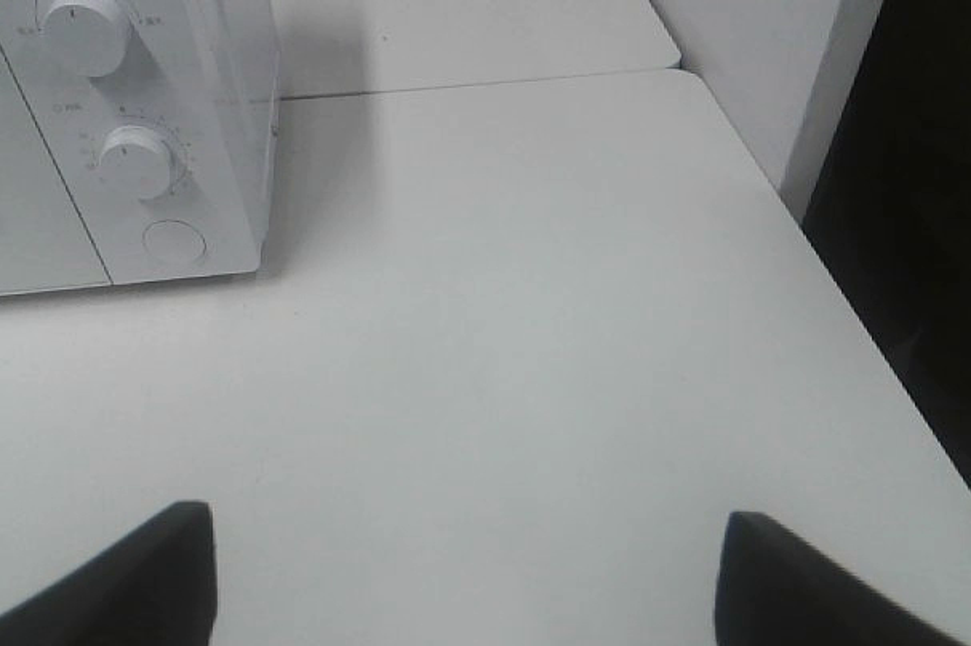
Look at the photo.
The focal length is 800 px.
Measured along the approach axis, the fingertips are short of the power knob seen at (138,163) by 33.8 cm.
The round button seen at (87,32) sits 37.7 cm from the camera.
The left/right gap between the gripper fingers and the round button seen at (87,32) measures 17.4 cm to the left.
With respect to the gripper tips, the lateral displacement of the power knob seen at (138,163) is 17.1 cm to the left.
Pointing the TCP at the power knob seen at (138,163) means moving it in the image up.
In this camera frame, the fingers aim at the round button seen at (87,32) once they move up.
